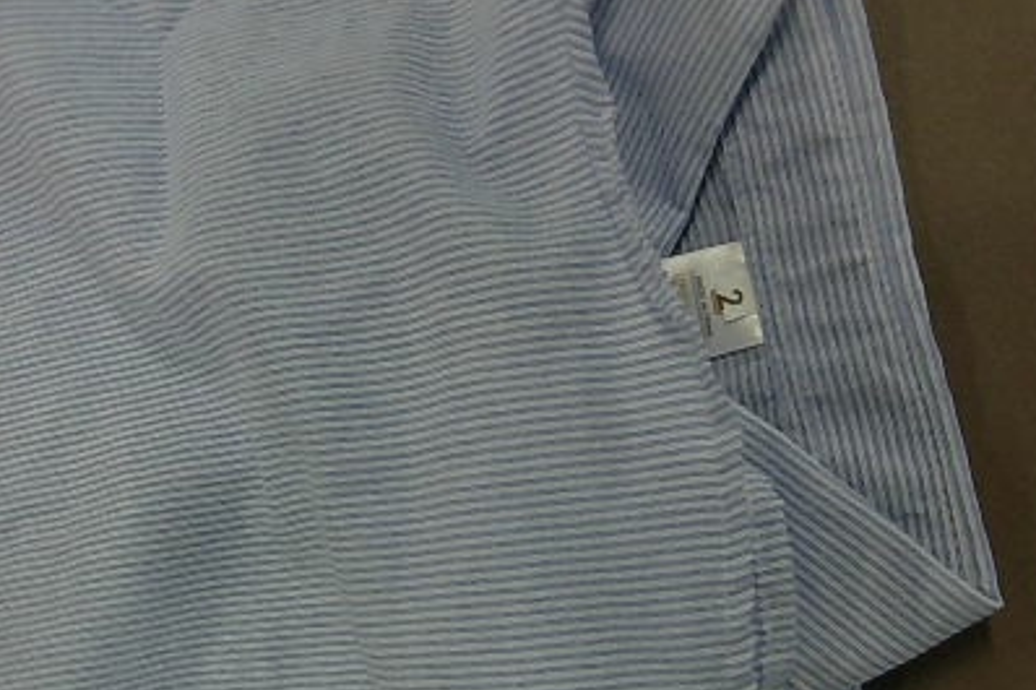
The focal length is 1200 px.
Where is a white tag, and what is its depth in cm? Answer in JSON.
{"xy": [714, 277], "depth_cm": 29.2}
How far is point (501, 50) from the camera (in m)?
0.280
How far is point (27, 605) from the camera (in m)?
0.340
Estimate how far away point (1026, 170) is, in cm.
27.0
